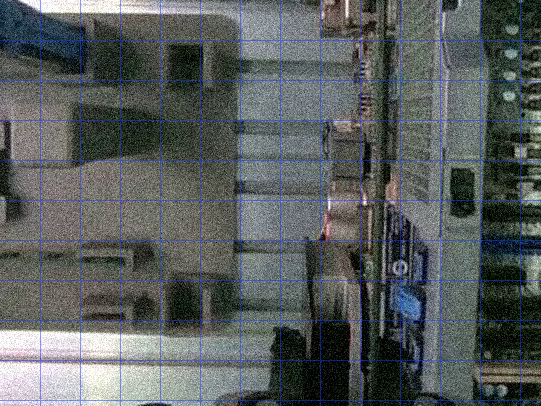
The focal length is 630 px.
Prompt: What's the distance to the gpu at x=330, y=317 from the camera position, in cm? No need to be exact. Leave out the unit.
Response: 14

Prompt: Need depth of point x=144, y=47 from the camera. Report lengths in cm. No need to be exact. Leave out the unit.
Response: 41

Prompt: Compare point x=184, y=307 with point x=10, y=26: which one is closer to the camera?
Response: point x=10, y=26

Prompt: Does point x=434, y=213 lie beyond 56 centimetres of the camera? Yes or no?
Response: no

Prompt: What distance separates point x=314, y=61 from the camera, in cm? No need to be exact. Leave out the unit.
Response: 41

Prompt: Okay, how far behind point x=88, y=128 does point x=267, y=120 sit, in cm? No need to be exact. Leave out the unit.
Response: 12

